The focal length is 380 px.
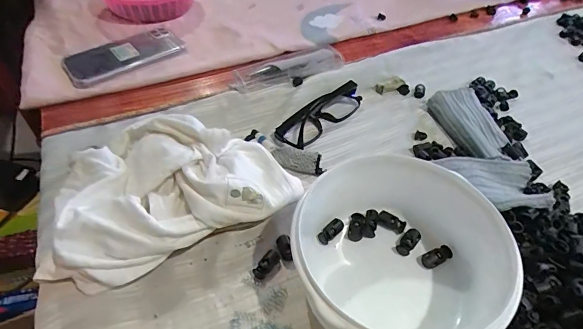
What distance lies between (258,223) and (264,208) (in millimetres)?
27

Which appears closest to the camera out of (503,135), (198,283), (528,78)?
(198,283)

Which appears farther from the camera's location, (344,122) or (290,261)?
(344,122)

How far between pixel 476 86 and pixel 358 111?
0.171 meters

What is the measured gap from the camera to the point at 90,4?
650 millimetres

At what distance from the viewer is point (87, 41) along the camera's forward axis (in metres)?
0.609

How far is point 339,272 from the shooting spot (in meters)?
0.336

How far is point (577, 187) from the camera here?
406 mm

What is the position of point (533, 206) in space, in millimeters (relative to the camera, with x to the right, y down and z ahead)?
(227, 39, 353)

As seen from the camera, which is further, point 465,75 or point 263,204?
point 465,75

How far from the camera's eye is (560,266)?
30.4 centimetres

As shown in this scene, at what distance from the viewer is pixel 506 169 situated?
1.266ft

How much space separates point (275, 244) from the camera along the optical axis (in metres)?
0.357

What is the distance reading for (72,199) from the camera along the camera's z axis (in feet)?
1.107

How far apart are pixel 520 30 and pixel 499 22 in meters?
0.038

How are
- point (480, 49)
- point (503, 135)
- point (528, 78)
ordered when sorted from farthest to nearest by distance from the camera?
point (480, 49), point (528, 78), point (503, 135)

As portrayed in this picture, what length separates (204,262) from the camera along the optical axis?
0.347 m

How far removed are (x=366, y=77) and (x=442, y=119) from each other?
123 millimetres

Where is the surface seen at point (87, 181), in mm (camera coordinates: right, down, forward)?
(-188, 16, 347)

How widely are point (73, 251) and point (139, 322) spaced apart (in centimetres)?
7.8

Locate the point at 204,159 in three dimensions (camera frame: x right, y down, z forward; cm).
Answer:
(-8.4, -0.5, 36.3)

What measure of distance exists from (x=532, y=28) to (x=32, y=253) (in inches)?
38.38

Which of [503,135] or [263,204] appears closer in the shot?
[263,204]
